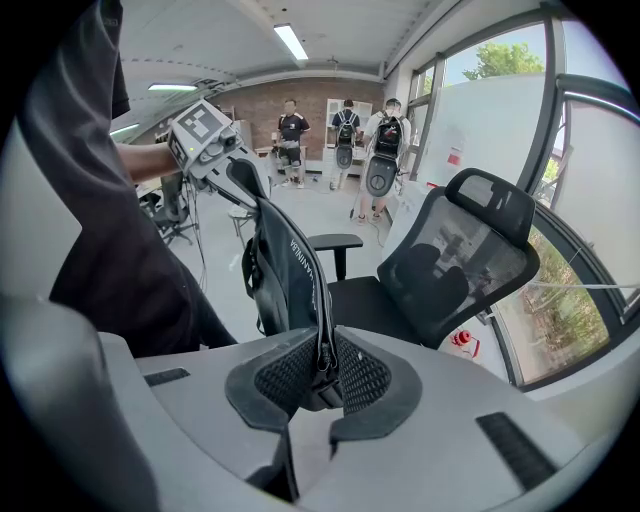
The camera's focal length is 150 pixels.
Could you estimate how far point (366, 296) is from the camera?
approx. 0.718 m
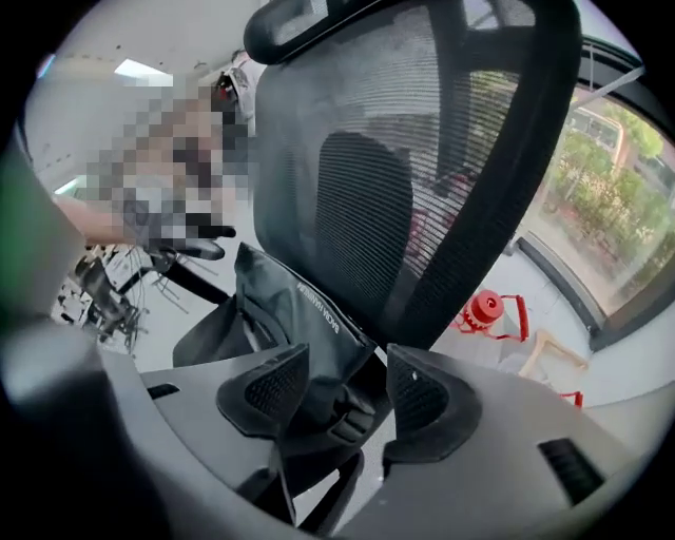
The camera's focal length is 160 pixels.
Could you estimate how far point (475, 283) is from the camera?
approx. 0.099 m
